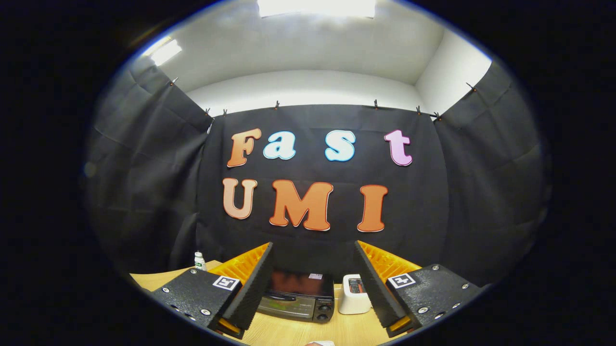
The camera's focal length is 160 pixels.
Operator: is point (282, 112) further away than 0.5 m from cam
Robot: Yes
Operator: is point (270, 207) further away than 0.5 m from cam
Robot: Yes
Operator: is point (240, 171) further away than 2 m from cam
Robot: No
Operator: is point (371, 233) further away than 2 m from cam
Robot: No
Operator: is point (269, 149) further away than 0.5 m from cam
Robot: Yes
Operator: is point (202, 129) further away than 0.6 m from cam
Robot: Yes
